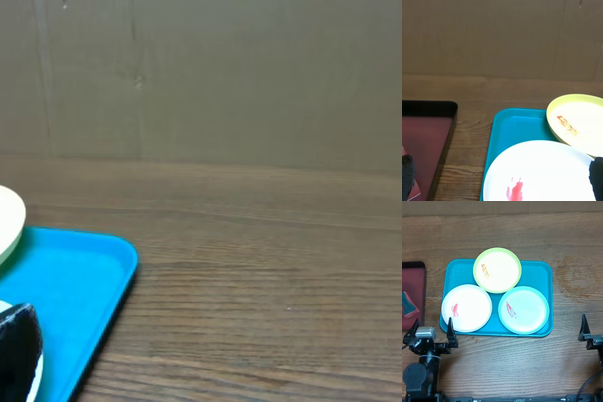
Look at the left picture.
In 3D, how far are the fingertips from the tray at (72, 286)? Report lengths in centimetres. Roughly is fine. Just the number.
31
